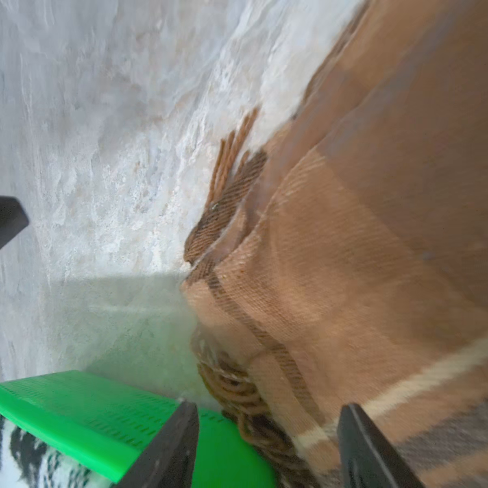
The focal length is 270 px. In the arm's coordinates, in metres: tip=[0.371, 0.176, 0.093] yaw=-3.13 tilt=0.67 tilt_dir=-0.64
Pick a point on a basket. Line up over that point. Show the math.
Basket: at (93, 417)
Spot straight below the gripper: (347, 331)
Gap right in the image ≈ -0.168 m
Gap up in the image ≈ -0.076 m
Image right, in the arm's axes = (cos(yaw), sin(yaw)) = (cos(-3.13), sin(-3.13)) = (-1.000, -0.012)
Image up, in the arm's axes = (-sin(yaw), cos(yaw)) = (0.012, -1.000)
Move = gap right · image right + gap up · image up = -0.168 · (-1.000, -0.012) + (-0.076) · (0.012, -1.000) = (0.167, 0.078) m
Goal = tip + move = (0.371, 0.176) + (0.167, 0.078) = (0.538, 0.254) m
Length of the move = √(0.167² + 0.078²) = 0.184 m
Lined up already (within 0.02 m)? 0.184 ≥ 0.02, so no
